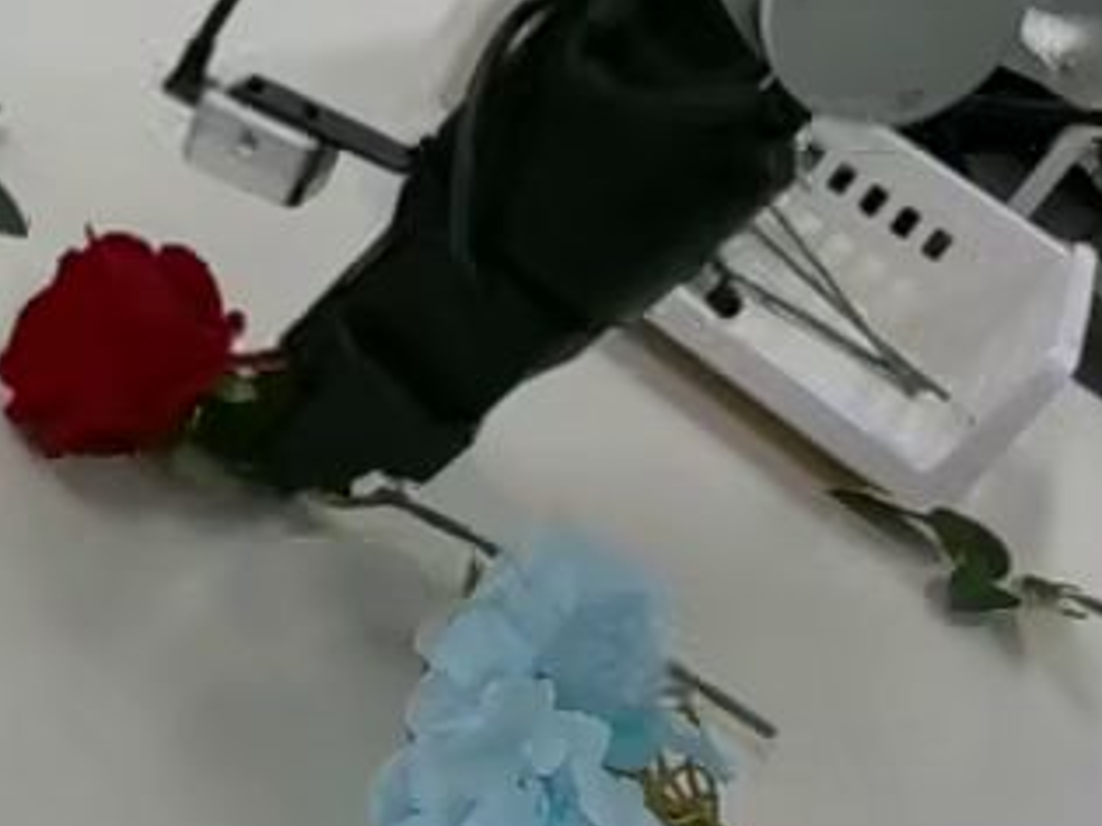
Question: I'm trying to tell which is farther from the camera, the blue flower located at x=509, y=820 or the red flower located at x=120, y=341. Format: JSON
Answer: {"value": "red flower"}

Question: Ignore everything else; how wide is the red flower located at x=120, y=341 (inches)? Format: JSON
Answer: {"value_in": 3.3}

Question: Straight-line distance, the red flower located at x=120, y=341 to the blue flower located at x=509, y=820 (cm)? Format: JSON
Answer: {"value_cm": 19.0}

